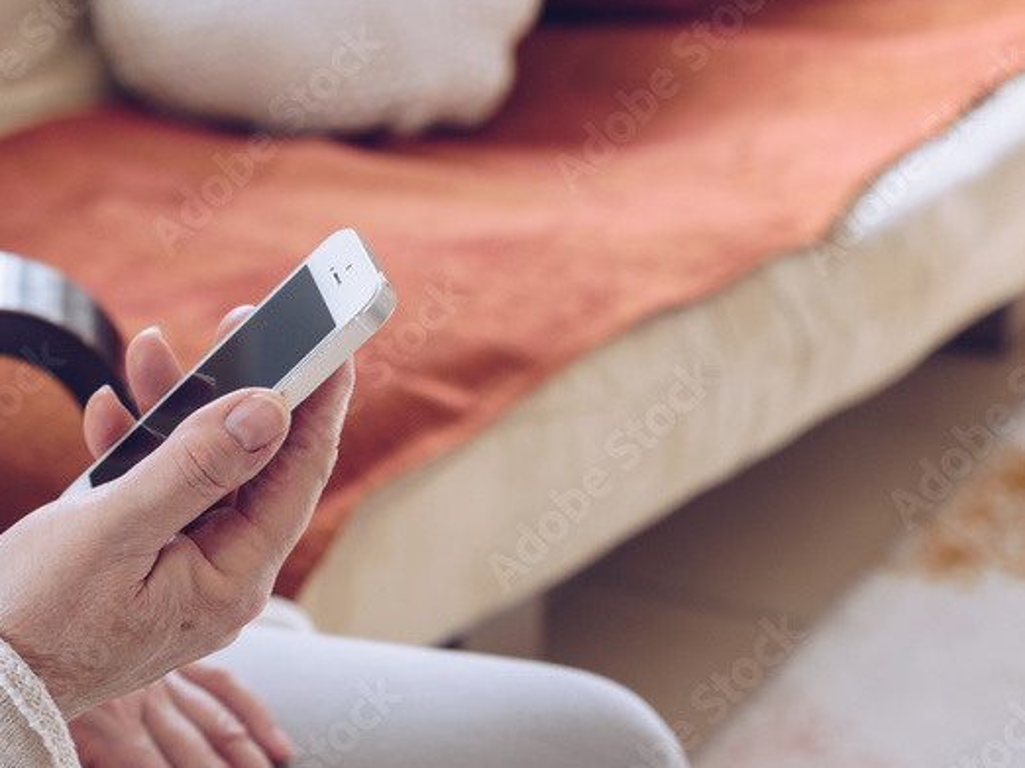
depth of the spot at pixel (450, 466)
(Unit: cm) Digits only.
114.8

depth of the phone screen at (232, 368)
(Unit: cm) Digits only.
78.3

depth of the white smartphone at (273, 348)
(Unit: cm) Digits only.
76.7

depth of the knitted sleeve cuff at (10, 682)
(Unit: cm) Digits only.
72.1

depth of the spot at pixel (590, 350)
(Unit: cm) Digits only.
121.4

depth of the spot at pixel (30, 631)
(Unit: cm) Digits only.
73.0

